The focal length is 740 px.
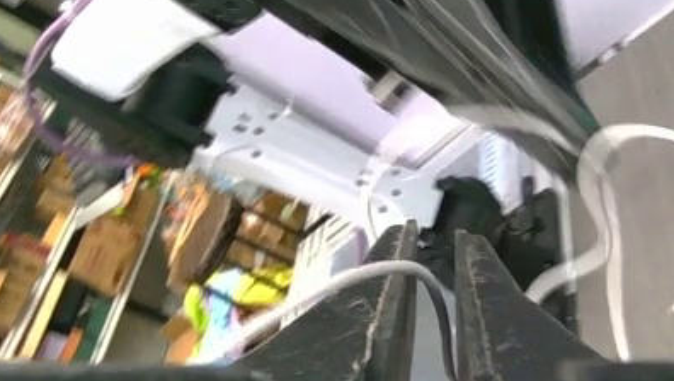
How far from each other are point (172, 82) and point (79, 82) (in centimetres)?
6.7

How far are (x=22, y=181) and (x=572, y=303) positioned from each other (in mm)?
4074

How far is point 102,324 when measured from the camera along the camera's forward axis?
412.1 cm

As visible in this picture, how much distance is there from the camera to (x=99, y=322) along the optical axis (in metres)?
4.12

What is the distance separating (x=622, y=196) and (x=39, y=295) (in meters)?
3.82

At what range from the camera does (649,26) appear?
74.7cm

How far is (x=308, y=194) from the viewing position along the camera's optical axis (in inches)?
23.85

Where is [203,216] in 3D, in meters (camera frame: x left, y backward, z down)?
(0.460, -2.726, 0.090)

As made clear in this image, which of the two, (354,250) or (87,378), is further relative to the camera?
(354,250)

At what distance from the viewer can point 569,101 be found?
18.9cm

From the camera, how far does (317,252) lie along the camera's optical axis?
3.956ft

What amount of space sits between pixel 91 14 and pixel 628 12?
59.7cm

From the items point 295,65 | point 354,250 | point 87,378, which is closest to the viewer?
point 87,378

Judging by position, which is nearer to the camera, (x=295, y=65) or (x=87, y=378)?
(x=87, y=378)

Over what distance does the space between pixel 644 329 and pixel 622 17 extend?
41.3 centimetres

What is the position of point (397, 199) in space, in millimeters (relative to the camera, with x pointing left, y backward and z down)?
(-53, -619, 7)

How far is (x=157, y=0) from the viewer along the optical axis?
40.2 cm

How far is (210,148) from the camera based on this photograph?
57.5cm

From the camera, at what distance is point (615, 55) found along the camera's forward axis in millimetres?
749

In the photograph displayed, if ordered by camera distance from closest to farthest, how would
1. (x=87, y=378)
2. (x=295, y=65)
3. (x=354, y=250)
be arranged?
1. (x=87, y=378)
2. (x=354, y=250)
3. (x=295, y=65)

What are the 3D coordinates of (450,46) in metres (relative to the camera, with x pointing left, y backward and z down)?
(-0.031, -0.198, -0.039)

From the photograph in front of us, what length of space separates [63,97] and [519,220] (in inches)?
17.15
